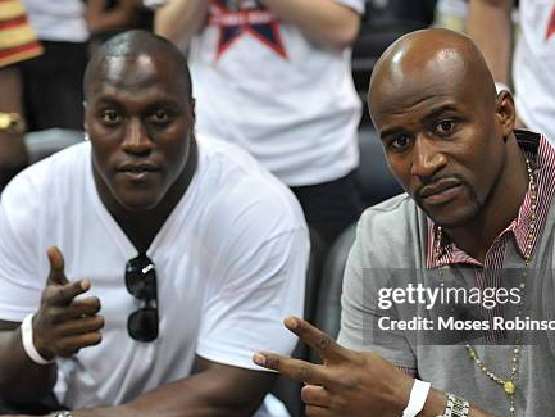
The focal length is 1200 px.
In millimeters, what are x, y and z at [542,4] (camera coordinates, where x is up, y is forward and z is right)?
(470, 2755, 612)

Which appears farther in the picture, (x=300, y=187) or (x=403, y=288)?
(x=300, y=187)

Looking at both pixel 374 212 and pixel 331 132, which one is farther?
pixel 331 132

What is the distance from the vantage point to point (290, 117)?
317 centimetres

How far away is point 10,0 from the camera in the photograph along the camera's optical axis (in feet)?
10.8

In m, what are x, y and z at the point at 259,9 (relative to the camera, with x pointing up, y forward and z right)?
(0.52, 3.16, -0.05)

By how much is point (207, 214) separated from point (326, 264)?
0.32m

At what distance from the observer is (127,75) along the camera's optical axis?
2.55 meters

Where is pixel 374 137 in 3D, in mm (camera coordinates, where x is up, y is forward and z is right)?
(236, 4003, 326)

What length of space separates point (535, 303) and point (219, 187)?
804 millimetres

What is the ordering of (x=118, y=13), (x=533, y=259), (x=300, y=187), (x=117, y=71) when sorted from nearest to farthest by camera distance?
(x=533, y=259), (x=117, y=71), (x=300, y=187), (x=118, y=13)

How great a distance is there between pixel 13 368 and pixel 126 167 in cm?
50

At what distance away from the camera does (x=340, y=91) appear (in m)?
3.23

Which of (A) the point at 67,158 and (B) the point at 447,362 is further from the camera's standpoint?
(A) the point at 67,158

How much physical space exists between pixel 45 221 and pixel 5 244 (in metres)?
0.11

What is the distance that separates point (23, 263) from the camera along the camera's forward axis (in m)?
2.69

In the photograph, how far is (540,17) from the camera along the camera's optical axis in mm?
2771

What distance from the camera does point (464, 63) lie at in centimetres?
210

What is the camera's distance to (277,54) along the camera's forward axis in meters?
3.16

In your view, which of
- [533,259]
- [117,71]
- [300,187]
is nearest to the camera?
[533,259]

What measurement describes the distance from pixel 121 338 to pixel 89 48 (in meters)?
2.76

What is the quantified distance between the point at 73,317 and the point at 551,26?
4.18 ft

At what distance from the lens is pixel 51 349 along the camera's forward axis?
2.44 m
